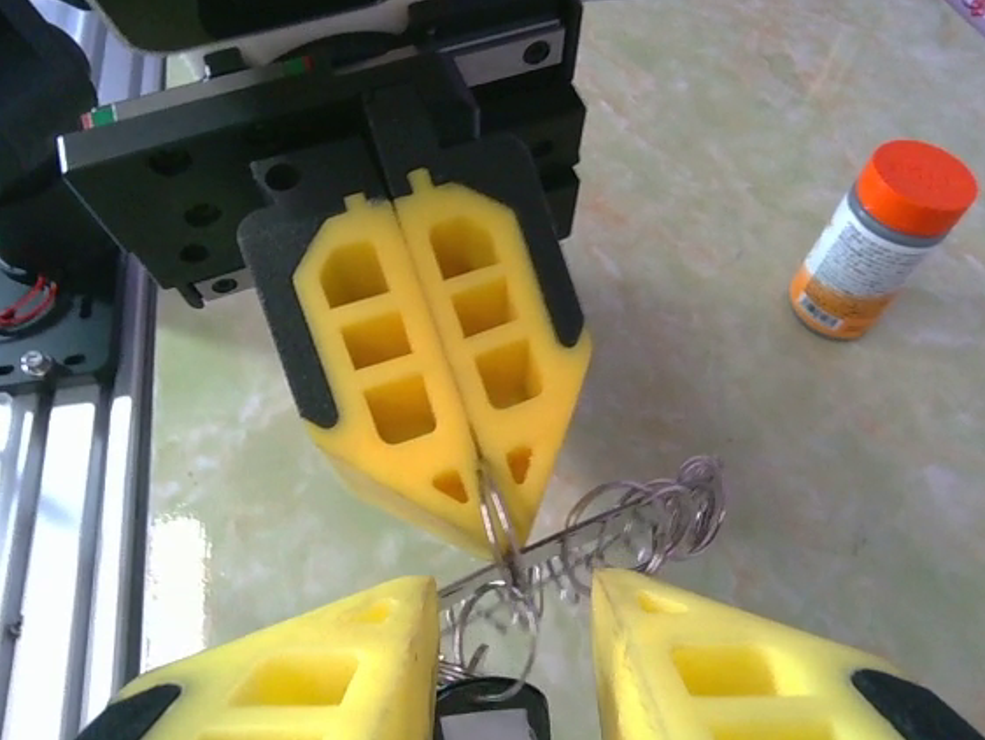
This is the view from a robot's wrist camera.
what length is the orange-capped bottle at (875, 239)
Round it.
I'd put the orange-capped bottle at (875, 239) at 5 inches.
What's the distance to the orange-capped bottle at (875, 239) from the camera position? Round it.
Maybe 13 inches.
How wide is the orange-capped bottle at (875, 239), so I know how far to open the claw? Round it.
roughly 2 inches
